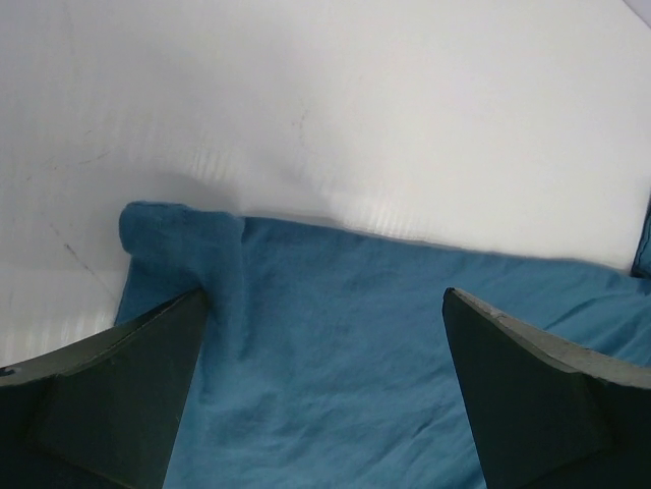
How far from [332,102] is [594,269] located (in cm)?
25.3

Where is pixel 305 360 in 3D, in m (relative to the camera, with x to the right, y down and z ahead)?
(-0.011, 0.053, 0.195)

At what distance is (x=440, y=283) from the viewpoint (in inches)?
8.75

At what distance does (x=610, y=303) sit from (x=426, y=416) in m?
0.196

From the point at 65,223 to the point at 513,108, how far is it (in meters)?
0.206

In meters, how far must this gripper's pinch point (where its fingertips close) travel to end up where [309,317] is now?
0.041

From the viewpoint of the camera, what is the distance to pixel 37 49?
111 mm

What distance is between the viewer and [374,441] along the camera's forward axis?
9.59 inches

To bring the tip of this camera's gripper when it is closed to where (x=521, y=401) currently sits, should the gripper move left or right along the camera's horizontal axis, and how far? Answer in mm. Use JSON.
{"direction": "right", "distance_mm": 46}

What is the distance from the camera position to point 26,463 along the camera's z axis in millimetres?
65

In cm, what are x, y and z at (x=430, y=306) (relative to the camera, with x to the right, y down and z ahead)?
(5.8, 3.1, 22.5)

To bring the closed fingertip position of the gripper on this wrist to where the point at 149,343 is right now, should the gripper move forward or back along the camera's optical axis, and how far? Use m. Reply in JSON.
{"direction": "back", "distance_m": 0.047}

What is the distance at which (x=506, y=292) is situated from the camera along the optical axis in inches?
10.00

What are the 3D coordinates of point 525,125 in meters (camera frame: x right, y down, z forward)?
(0.106, -0.067, 0.212)

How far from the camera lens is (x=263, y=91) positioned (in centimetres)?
14.4

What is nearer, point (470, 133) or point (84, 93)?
point (84, 93)

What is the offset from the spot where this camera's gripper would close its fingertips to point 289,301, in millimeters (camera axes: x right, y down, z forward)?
(-16, 5, 29)

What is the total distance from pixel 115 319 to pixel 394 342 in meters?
0.140

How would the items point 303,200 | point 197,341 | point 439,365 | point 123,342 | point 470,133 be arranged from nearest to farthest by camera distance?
point 123,342
point 197,341
point 303,200
point 470,133
point 439,365

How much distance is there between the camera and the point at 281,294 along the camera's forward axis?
175 millimetres

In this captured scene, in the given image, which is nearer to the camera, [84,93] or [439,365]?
[84,93]

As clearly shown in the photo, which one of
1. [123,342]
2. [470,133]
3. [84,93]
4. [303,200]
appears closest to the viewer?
[123,342]

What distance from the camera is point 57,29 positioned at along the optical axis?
0.112 meters

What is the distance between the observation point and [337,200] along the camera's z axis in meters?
0.174

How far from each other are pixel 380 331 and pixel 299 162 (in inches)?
4.04

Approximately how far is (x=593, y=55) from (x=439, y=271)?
147mm

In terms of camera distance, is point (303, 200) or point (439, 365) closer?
point (303, 200)
